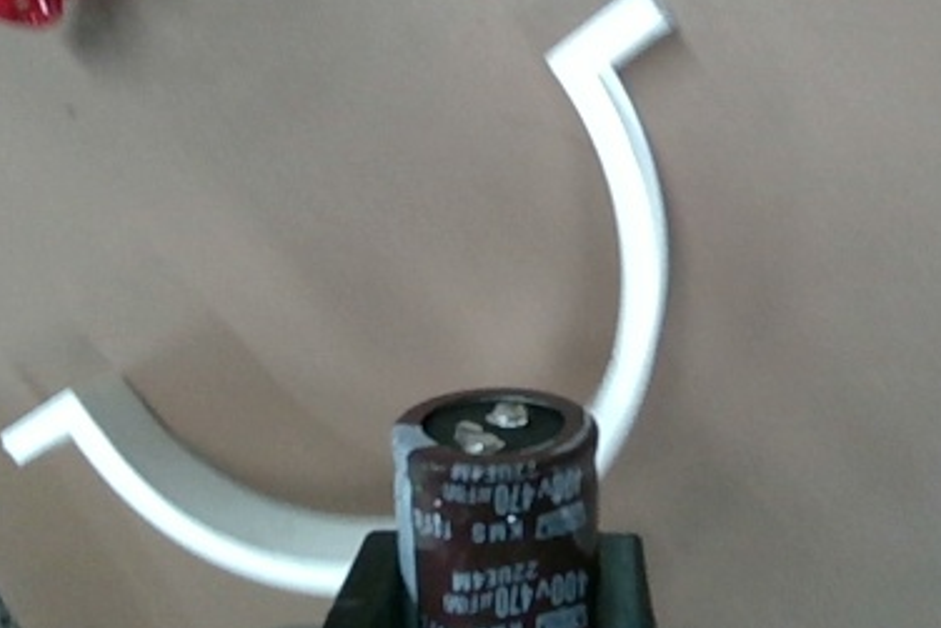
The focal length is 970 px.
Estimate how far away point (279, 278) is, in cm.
25.3
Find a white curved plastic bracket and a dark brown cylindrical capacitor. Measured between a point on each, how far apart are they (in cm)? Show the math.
White curved plastic bracket: pixel (289, 539), depth ≈ 25.2 cm
Dark brown cylindrical capacitor: pixel (496, 609), depth ≈ 13.2 cm
Offset in the image plane ≈ 6.7 cm
Depth offset = 25.2 − 13.2 = 12.0 cm
Straight-line distance = √(offset in the image plane² + depth offset²) = √(6.7² + 12.0²) = 13.7 cm
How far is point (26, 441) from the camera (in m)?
0.245
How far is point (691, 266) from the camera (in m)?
0.235
